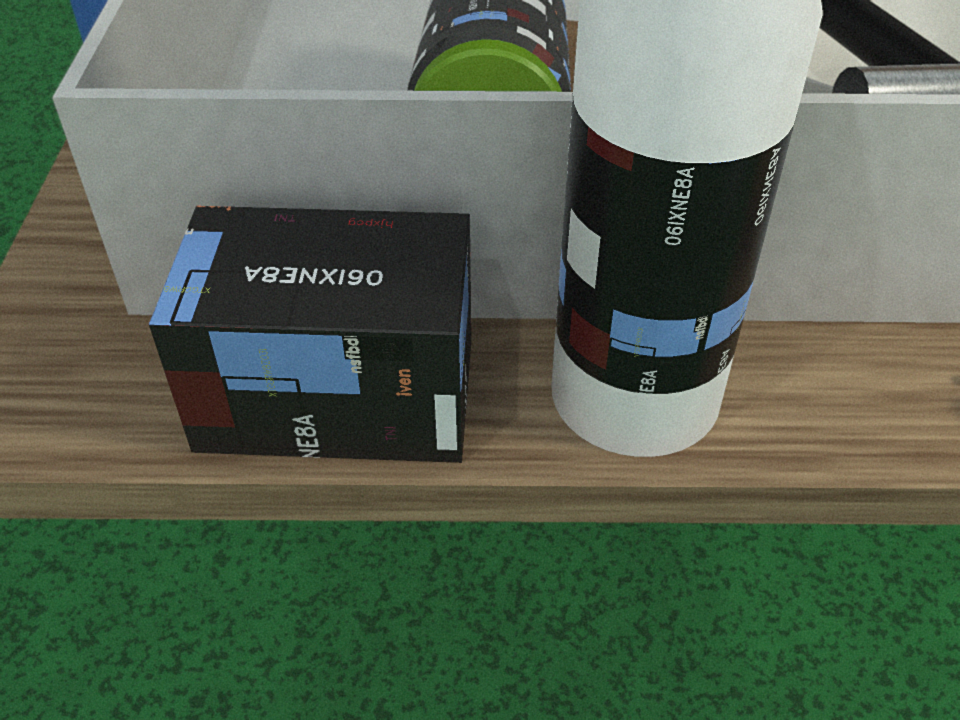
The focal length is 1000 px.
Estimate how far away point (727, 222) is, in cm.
34.0
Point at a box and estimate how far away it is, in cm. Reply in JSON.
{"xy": [319, 333], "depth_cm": 37.3}
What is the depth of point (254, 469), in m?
0.423
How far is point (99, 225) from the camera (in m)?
0.449
